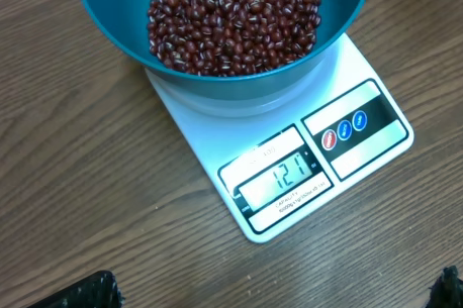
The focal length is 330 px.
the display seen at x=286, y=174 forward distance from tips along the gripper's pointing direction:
145 mm.
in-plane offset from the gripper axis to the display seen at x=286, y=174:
Right 5 mm, down 33 mm.
